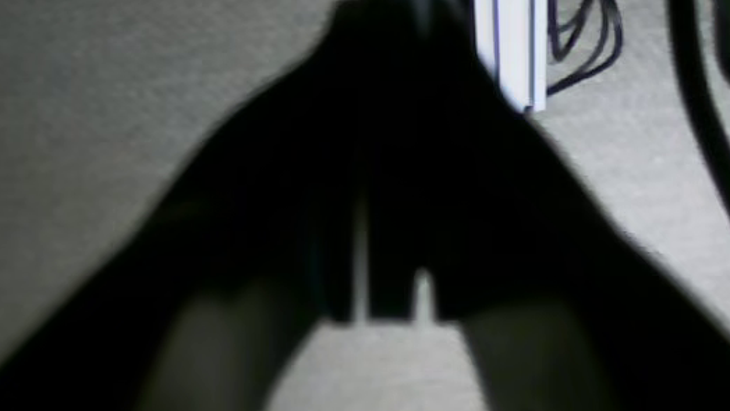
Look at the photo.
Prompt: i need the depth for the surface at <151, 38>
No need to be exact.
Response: 26 in.

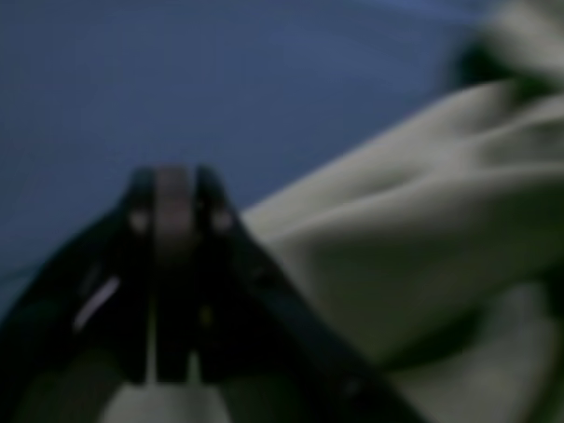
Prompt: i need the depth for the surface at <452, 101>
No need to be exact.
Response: 8 in.

